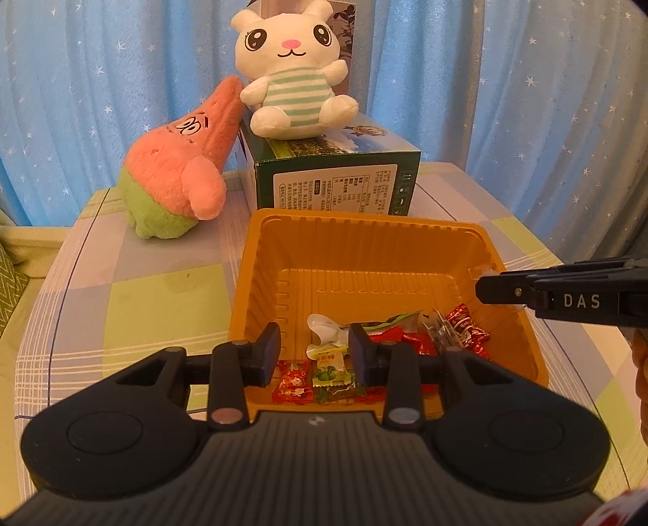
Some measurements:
How far from the camera would you say pixel (297, 392) is?
[A] 228 millimetres [B] 106 millimetres
[A]
How far from the camera would you say pixel (392, 353) is?
[A] 141 millimetres [B] 60 millimetres [C] 92 millimetres [D] 217 millimetres
[C]
How far from the camera would you say pixel (539, 132) is?
[A] 912 millimetres [B] 1438 millimetres [C] 579 millimetres
[C]
How far from the camera would you say pixel (84, 85) is?
[A] 490 millimetres [B] 986 millimetres [C] 695 millimetres
[A]
How far from the camera would you say pixel (323, 90) is?
[A] 541 millimetres [B] 86 millimetres [C] 158 millimetres [D] 293 millimetres
[D]
How far from the camera would you say pixel (461, 63) is?
[A] 490 millimetres [B] 241 millimetres
[A]
